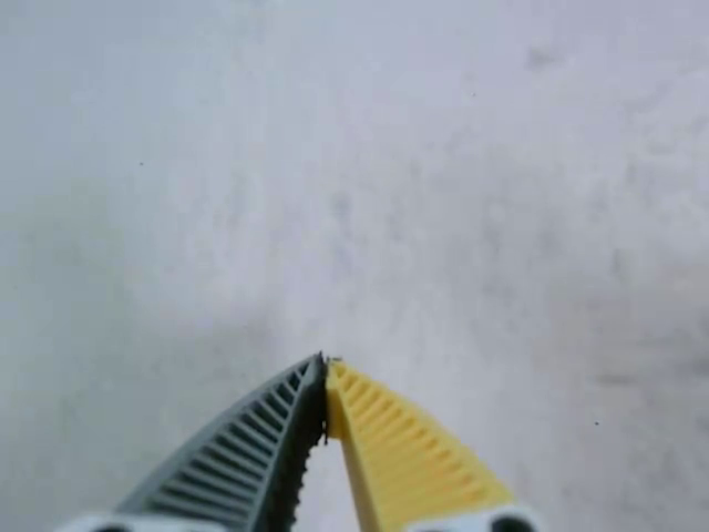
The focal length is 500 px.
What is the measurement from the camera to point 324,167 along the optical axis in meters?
0.201

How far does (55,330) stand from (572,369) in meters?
0.179

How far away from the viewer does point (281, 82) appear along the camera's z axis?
0.715 ft

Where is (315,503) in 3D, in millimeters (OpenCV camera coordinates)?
(-13, 73, 155)

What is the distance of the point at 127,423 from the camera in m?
0.165

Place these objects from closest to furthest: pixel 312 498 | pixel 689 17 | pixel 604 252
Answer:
1. pixel 312 498
2. pixel 604 252
3. pixel 689 17

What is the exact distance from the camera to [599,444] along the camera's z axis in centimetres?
15.8

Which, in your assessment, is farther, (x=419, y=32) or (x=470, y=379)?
(x=419, y=32)

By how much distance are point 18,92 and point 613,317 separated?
0.260 m

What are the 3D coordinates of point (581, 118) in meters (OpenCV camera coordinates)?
(0.090, -0.060, 0.201)

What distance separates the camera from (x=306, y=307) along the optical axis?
0.179 metres

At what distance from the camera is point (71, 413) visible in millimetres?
167

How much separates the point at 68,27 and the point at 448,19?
176 mm

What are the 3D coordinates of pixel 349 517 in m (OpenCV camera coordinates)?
(-0.002, 0.076, 0.153)

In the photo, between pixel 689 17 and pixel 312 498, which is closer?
pixel 312 498

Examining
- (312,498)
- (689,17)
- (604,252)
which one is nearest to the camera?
(312,498)

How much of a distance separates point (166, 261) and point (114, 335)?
0.104 ft

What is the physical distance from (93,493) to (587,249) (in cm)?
18.5

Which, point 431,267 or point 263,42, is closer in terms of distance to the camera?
point 431,267

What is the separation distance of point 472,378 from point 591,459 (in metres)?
0.043

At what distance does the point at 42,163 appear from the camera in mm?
206

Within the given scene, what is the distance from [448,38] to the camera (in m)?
0.220

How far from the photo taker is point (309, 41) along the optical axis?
22.5 centimetres
